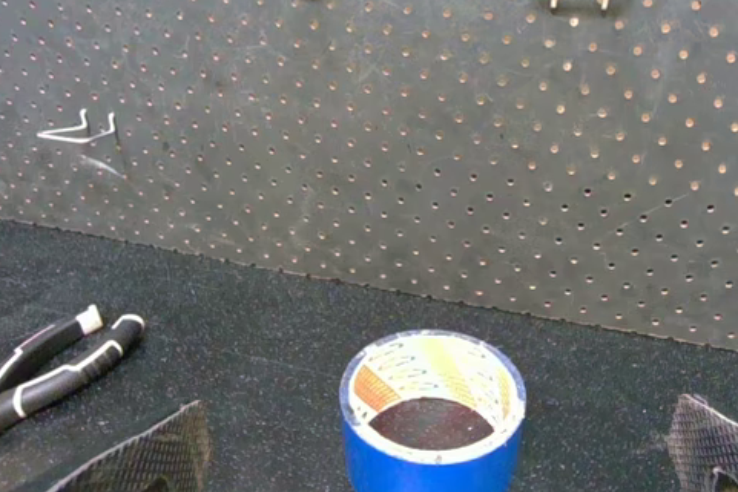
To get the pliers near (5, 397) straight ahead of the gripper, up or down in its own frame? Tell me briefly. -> You'd move down.
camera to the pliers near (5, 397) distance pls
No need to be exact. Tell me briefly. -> The pliers near (5, 397) sit about 11 inches away.
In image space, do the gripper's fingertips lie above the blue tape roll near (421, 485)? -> Yes.
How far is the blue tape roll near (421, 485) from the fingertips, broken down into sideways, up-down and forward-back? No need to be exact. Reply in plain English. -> Approximately 0 inches to the left, 5 inches down and 3 inches forward.
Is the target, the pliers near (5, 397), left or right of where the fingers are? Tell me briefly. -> Left, no doubt.
